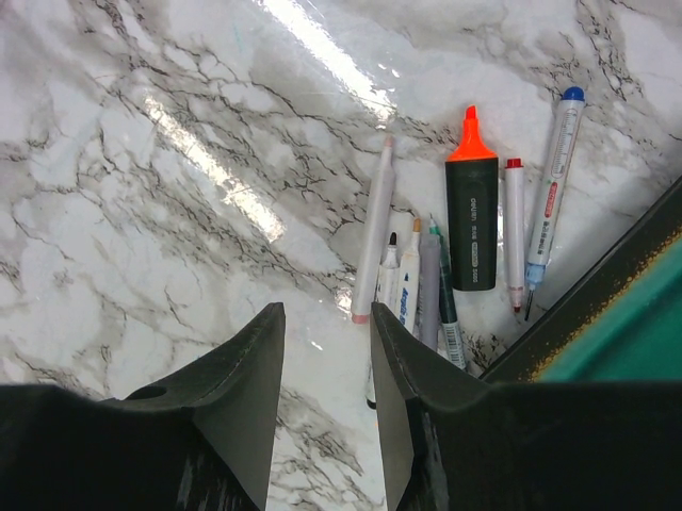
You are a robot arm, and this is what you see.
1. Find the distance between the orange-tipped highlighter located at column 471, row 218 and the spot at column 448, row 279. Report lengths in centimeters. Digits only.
3.8
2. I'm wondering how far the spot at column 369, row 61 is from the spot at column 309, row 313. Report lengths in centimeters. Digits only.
15.4
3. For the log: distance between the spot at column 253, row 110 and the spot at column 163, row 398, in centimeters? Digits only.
21.3
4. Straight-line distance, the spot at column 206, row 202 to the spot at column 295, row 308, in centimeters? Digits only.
8.8
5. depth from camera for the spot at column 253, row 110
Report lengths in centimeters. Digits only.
24.9
